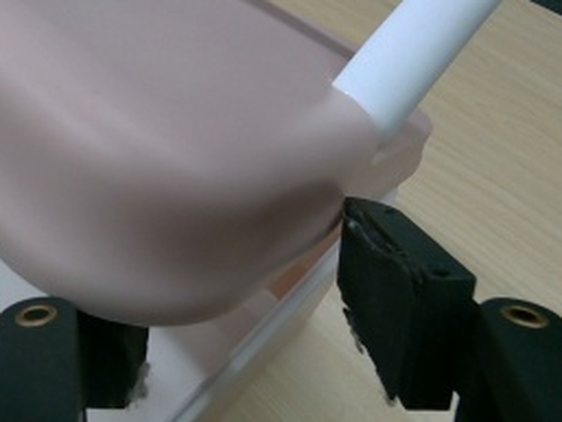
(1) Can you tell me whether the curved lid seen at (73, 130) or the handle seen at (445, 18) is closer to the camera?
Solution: The curved lid is in front.
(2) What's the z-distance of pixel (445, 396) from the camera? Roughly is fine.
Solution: Depth: 8 cm.
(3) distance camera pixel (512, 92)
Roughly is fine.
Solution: Maybe 42 cm.
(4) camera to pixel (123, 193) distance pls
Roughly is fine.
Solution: Pixel (123, 193) sits about 7 cm away.
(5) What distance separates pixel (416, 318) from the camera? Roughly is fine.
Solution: Maybe 8 cm.
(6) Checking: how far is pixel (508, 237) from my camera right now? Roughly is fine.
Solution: 34 cm or so.
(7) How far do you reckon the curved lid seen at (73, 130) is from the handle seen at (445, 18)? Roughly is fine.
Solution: Roughly 8 cm.
